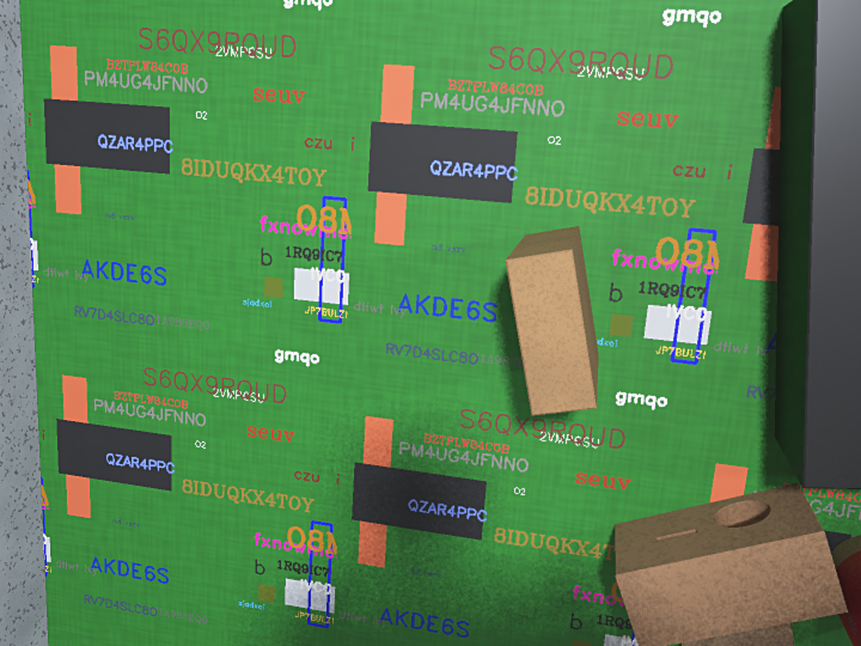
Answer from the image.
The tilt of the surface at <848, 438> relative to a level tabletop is 0 degrees.
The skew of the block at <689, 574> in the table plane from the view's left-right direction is 19 degrees.
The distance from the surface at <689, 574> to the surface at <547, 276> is 0.171 m.
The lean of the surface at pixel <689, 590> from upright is 90 degrees.
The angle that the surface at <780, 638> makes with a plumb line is 90 degrees.
